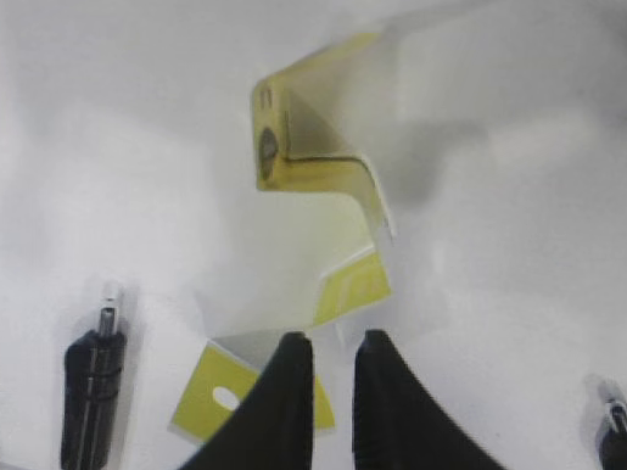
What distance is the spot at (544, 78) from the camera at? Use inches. 6
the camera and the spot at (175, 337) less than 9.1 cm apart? No
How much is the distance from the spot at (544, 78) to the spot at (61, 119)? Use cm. 12
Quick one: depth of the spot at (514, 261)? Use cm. 16
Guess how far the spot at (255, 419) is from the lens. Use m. 0.09
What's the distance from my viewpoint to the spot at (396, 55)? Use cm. 14
